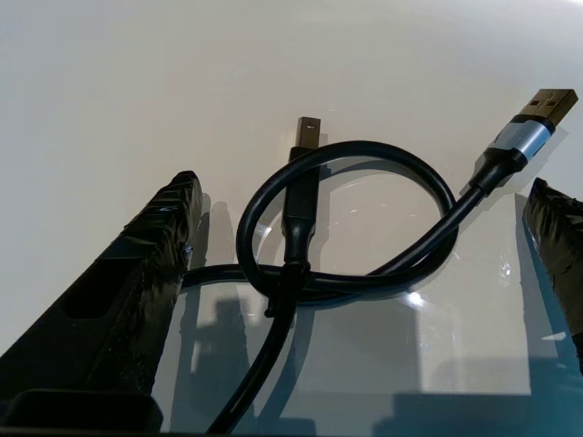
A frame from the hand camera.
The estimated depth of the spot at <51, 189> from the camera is 6 inches.
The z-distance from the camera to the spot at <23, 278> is 5 inches.
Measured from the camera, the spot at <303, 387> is 5 inches away.
